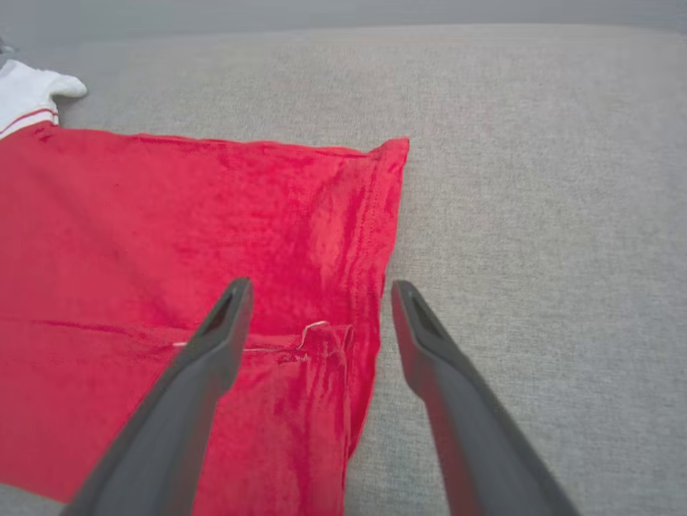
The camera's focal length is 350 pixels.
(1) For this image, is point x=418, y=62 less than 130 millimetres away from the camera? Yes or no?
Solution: no
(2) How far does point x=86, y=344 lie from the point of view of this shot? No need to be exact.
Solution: It's about 175 millimetres away.
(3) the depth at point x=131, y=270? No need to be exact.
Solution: Roughly 193 millimetres from the viewpoint.
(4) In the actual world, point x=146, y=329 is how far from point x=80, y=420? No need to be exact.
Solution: They're about 53 millimetres apart.
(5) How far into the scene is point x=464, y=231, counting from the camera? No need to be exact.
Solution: It's 203 millimetres away.
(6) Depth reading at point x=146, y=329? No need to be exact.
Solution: It's about 178 millimetres away.
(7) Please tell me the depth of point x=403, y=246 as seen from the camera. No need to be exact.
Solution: Roughly 200 millimetres from the viewpoint.
